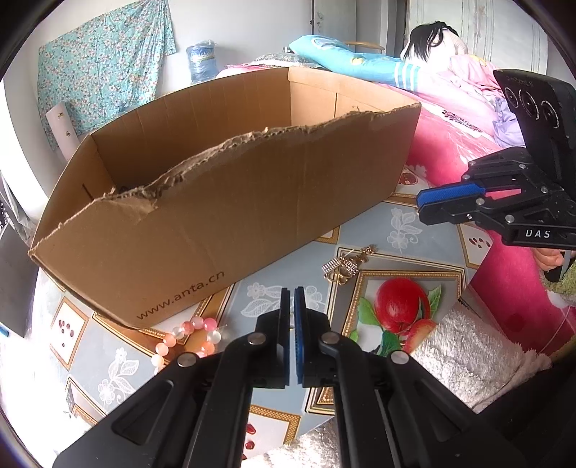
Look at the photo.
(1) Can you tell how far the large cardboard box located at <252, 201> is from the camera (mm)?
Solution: 121mm from the camera.
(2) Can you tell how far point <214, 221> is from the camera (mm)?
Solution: 115mm from the camera.
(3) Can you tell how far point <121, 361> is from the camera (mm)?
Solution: 124mm from the camera.
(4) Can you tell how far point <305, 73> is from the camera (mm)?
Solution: 241mm from the camera.
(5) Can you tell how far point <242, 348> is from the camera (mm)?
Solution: 76mm from the camera.
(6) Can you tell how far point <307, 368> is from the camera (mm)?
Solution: 70mm from the camera.
